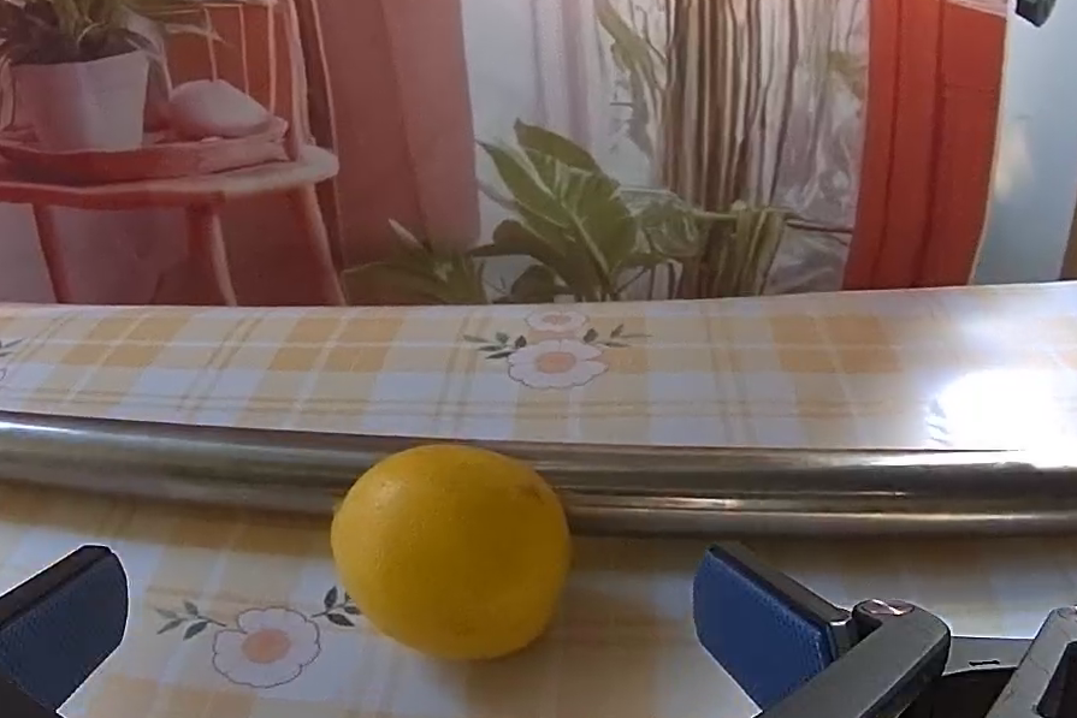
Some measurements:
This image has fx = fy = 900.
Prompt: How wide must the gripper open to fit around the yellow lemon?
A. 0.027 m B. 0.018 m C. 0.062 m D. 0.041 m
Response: C

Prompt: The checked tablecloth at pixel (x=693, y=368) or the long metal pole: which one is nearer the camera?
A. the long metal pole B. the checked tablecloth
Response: A

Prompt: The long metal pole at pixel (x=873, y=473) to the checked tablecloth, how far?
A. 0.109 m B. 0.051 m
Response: A

